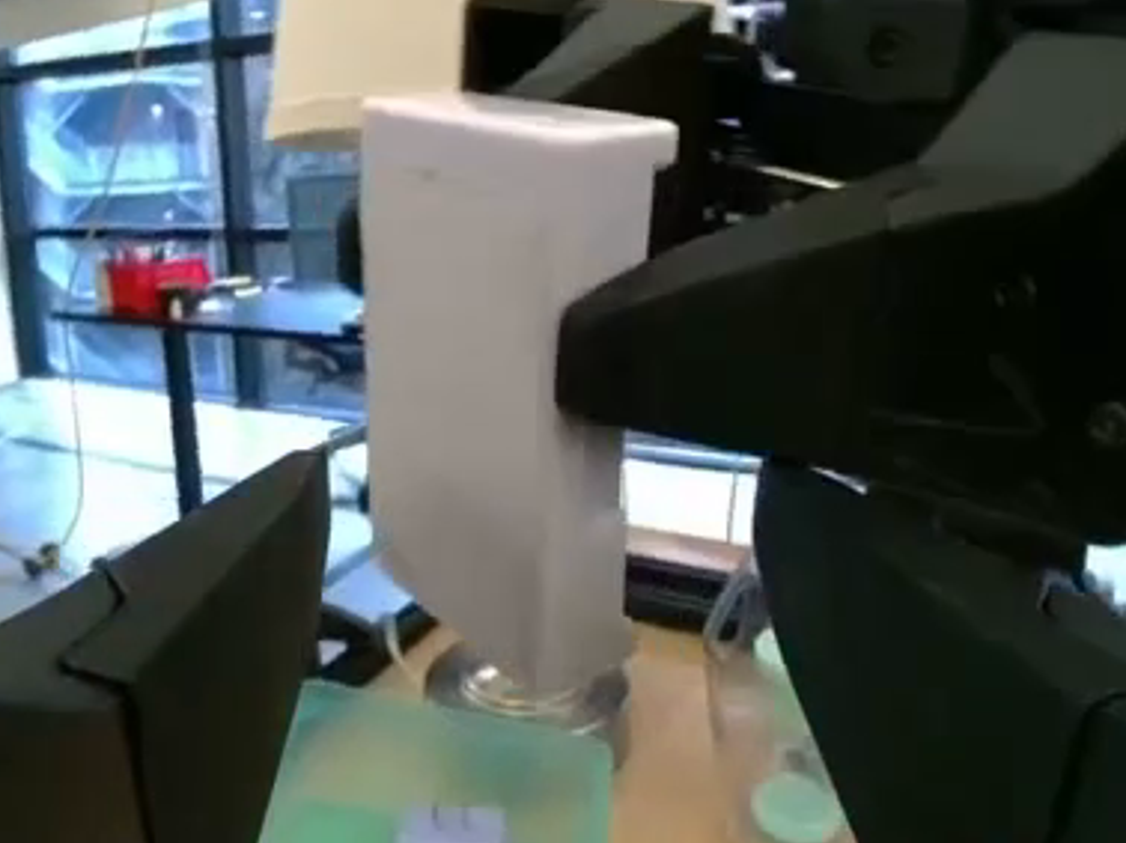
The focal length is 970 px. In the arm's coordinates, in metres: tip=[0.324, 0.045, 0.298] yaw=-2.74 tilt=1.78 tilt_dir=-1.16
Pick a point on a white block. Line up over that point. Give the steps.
White block: pixel (501, 350)
Spot straight below the gripper: (538, 496)
Gap right in the picture ≈ -0.004 m
Gap up in the picture ≈ -0.008 m, after correcting for the viewing angle (in raw pixels, the point is above the landing spot)
Picture right, in the arm's axes = (cos(yaw), sin(yaw)) = (cos(-2.74), sin(-2.74)) = (-0.920, -0.391)
Picture up, in the arm's axes = (-sin(yaw), cos(yaw)) = (0.391, -0.920)
Move = gap right · picture right + gap up · picture up = -0.004 · (-0.920, -0.391) + (-0.008) · (0.391, -0.920) = (0.001, 0.009) m
Goal = tip + move = (0.324, 0.045) + (0.001, 0.009) = (0.325, 0.054) m
Distance to move = √(0.001² + 0.009²) = 0.009 m
Lined up before the move (within 0.02 m)? 0.009 < 0.02, so yes
